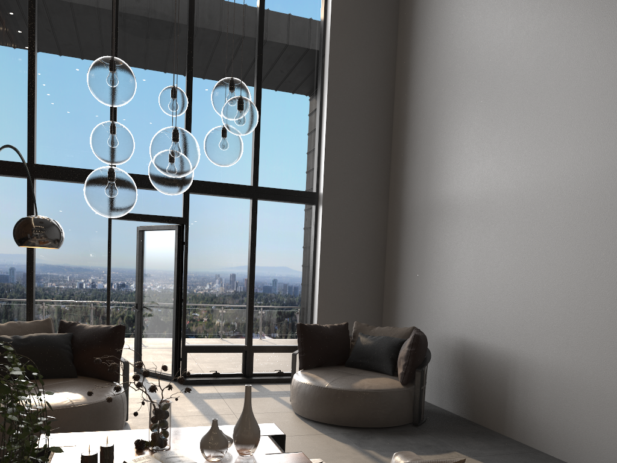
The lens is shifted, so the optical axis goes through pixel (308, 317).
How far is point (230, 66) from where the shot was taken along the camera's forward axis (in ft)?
21.7

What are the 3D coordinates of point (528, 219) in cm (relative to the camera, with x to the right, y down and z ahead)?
(194, -86, 464)

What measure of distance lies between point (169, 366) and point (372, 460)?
3605 mm

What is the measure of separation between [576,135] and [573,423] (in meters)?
2.26

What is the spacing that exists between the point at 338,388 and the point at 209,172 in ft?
11.1

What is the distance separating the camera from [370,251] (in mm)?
7133

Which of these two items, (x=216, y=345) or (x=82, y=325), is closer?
(x=82, y=325)

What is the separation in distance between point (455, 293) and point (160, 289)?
3.69 metres

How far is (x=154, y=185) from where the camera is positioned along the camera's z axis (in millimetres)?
2824

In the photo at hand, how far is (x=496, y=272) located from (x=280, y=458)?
10.2 feet

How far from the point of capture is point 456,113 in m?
5.70

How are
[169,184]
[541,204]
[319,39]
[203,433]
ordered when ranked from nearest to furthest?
[169,184]
[203,433]
[541,204]
[319,39]

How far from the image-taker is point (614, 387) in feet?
12.4

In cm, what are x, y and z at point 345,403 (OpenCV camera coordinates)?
(34, 79, 484)

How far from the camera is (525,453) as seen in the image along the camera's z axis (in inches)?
172

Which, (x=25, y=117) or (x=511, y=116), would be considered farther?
(x=25, y=117)

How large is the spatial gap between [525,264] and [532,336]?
64 cm

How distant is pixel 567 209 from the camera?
4.23 meters

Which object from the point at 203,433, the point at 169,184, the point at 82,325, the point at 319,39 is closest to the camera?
the point at 169,184

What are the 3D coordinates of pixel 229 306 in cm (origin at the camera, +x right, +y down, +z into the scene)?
(-103, -14, 685)

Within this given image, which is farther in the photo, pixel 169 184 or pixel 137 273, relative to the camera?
pixel 137 273

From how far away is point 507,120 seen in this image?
16.1 ft

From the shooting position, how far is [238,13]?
6.59 m
